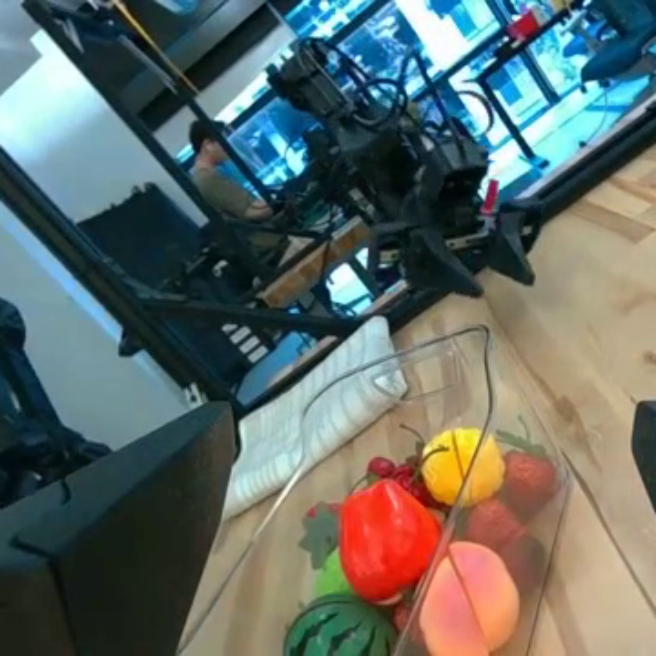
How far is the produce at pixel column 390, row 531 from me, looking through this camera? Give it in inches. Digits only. 12.0
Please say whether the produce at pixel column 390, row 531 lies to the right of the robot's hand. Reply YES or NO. NO.
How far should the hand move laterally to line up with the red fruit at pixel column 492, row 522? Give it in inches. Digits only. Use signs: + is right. +1.7
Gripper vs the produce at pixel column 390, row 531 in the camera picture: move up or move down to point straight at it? down
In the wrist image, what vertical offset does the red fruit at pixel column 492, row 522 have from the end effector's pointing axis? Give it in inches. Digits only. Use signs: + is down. +6.5
